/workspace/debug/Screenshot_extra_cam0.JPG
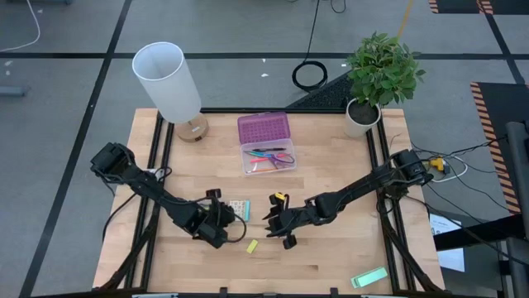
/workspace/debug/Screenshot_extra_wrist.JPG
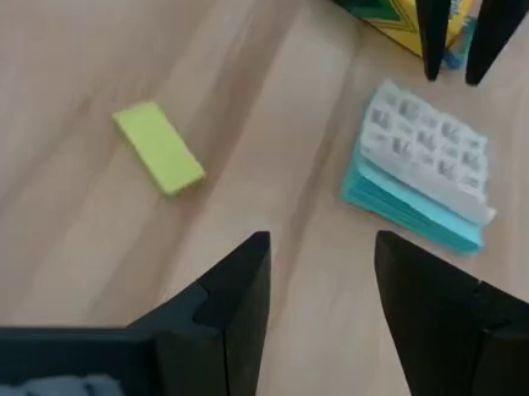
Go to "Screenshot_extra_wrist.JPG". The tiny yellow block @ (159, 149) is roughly 2.1 cm across.
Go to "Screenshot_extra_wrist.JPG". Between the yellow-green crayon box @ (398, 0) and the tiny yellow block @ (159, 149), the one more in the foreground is the tiny yellow block.
